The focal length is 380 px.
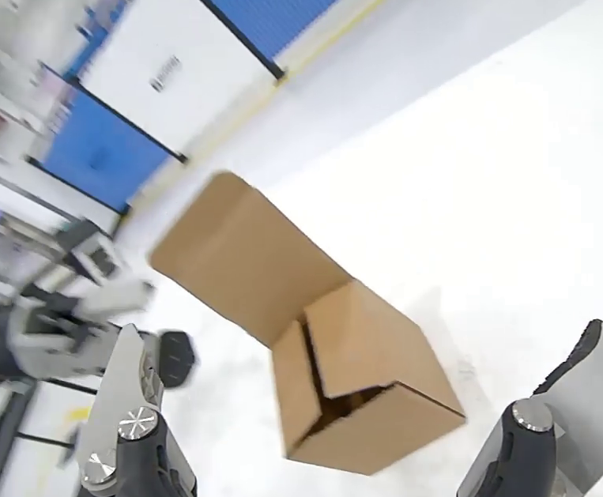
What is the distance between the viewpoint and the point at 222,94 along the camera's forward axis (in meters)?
3.33

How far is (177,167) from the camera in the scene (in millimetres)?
3844

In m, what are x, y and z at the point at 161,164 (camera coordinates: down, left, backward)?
(-0.758, 1.309, -3.839)

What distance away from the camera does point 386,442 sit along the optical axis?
205 millimetres

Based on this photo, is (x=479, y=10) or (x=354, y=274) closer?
(x=354, y=274)

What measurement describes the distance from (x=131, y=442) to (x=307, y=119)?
2.51 m

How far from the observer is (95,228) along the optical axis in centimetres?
36.1

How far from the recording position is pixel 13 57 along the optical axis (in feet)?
12.78

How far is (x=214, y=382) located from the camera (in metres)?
0.44

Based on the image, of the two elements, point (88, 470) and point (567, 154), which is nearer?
point (88, 470)

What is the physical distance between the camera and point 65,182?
4.07 m

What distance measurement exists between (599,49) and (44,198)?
4.56 metres

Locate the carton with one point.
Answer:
(342, 360)

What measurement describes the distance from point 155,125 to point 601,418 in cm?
390.1

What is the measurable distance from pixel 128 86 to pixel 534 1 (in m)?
2.95

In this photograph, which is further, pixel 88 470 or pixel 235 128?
pixel 235 128

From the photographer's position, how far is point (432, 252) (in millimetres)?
305

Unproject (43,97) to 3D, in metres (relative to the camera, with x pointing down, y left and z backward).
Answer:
(-1.449, 2.507, -4.103)
